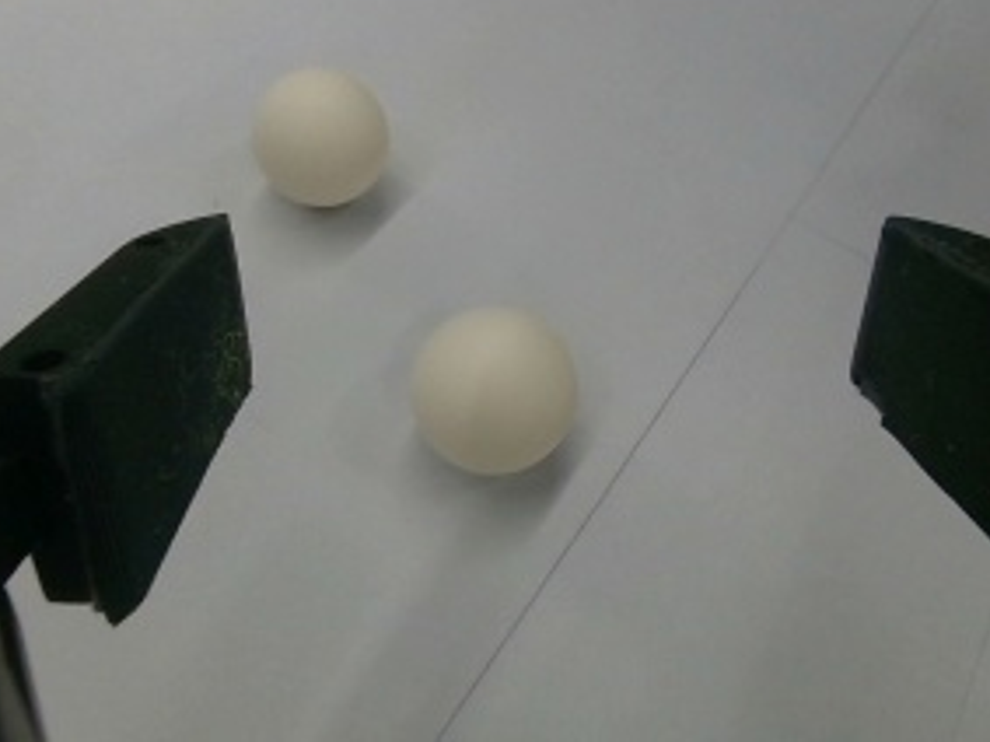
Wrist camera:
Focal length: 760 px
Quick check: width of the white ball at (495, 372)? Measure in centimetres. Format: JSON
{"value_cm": 3.7}
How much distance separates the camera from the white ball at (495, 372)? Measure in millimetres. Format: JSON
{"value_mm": 168}
